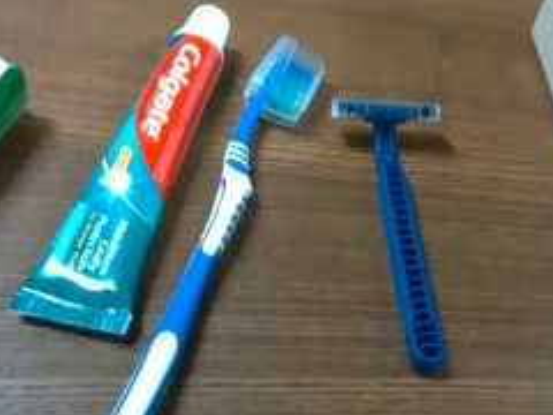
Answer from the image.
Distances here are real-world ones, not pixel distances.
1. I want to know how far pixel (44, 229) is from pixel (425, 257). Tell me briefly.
Estimated: 5.0 in.
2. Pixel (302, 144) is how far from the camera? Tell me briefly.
It's 11.7 in away.
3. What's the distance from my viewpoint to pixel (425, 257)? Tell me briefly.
Pixel (425, 257) sits about 10.5 in away.
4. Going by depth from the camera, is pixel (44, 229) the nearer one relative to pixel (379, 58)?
yes
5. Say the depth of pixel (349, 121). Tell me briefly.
I'd estimate 12.1 in.
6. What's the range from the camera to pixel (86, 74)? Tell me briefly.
Roughly 12.2 in.
